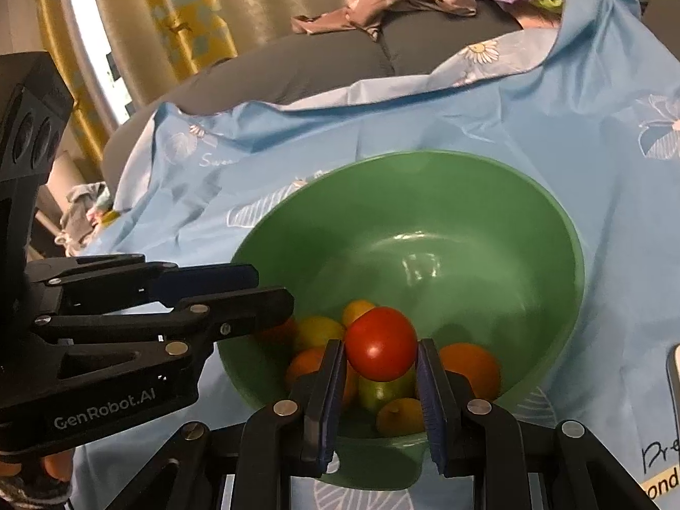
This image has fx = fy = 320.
Prompt: is the red tomato @ column 381, row 341 thinner than 4 cm across
Response: Yes

Prompt: Depth to the red tomato @ column 381, row 341, please. No need to be exact.
Response: Around 11 cm

Prompt: What's the straight distance from the red tomato @ column 381, row 341 over to the blue cloth @ column 651, row 286? No need to be exact.
Response: Around 23 cm

Prompt: Give the depth of the green bowl relative to the camera. No need to be exact.
Response: Around 24 cm

